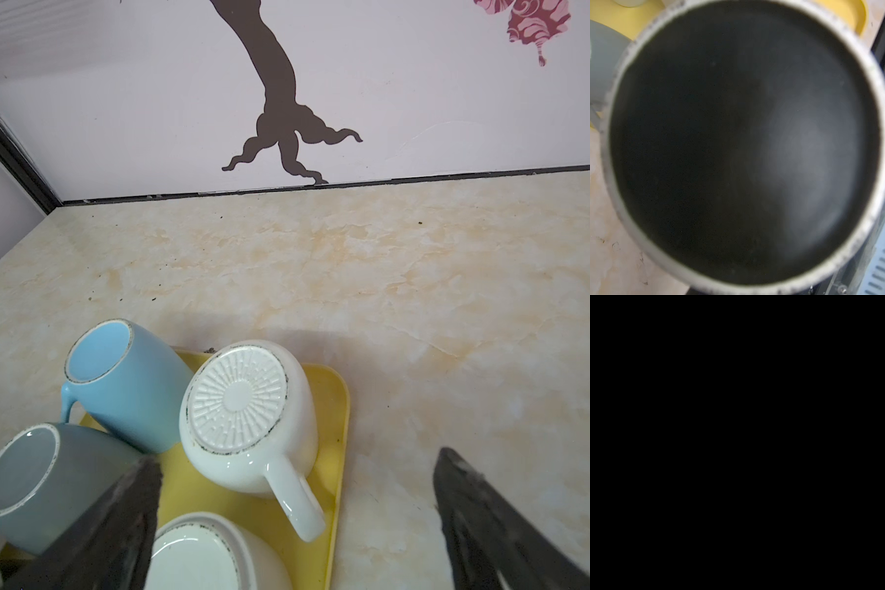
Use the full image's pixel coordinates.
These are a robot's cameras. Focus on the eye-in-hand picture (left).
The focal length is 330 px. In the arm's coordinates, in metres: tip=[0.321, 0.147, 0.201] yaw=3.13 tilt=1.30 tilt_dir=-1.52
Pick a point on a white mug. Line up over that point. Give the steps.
White mug: pixel (240, 404)
Spot straight below the gripper: (359, 577)
Offset right in the picture ≈ -0.058 m
Offset up in the picture ≈ 0.076 m
Picture right, in the arm's axes = (cos(yaw), sin(yaw)) = (cos(3.13), sin(3.13)) = (-1.000, 0.012)
Picture up, in the arm's axes = (-sin(yaw), cos(yaw)) = (-0.012, -1.000)
Move = offset right · picture right + offset up · picture up = -0.058 · (-1.000, 0.012) + 0.076 · (-0.012, -1.000) = (0.057, -0.077) m
New position = tip + move = (0.321, 0.147) + (0.057, -0.077) = (0.378, 0.070) m
Length of the move = √(0.057² + (-0.077)²) = 0.096 m
Lined up to begin with (within 0.02 m)? 0.096 ≥ 0.02, so no
